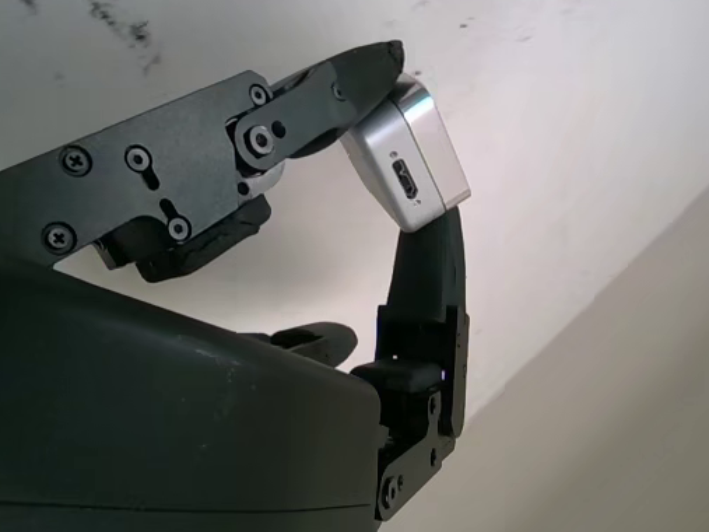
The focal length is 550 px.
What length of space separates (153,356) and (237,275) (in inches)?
7.42

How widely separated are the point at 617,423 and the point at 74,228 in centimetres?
72.8

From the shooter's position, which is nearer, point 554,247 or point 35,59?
point 35,59

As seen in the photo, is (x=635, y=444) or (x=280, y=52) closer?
(x=280, y=52)

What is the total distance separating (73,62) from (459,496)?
60.1cm

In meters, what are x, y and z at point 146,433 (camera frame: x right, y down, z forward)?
(-0.023, 0.018, 0.060)

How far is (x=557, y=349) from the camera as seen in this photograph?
64.5 centimetres

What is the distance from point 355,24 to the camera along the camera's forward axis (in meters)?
0.199

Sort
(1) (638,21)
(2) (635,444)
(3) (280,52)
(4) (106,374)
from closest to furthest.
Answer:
(4) (106,374) < (3) (280,52) < (1) (638,21) < (2) (635,444)

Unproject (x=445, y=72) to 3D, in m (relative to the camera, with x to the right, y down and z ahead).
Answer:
(0.040, -0.086, 0.243)

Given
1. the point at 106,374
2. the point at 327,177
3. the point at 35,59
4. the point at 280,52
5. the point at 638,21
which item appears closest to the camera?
the point at 106,374

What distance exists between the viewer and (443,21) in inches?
8.81

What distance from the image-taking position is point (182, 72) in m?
0.171

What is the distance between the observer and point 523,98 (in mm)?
292

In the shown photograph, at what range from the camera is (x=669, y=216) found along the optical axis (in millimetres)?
580

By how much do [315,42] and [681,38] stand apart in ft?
0.950

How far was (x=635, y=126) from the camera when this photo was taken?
398 millimetres

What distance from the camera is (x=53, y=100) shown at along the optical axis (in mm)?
153

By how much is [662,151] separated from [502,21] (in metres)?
0.287

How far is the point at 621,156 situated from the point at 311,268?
27.5cm

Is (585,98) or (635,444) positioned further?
(635,444)

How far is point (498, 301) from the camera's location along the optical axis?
0.447m

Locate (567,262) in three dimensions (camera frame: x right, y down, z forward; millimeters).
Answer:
(186, -3, 486)
